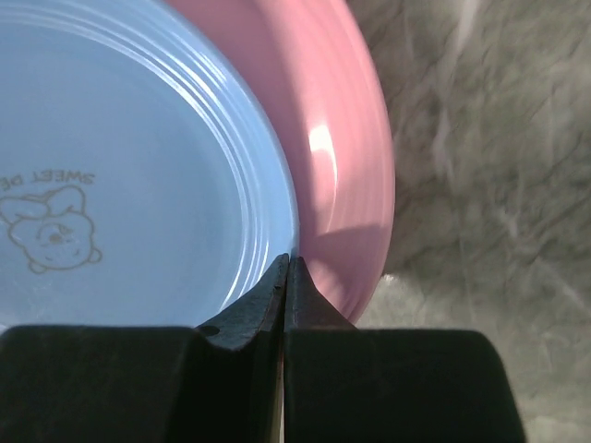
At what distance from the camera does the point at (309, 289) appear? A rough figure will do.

105 millimetres or so.

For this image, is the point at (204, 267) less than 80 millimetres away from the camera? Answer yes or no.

no

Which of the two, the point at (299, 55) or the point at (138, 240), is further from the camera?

Farther: the point at (138, 240)

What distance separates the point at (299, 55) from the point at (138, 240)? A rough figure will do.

99 millimetres

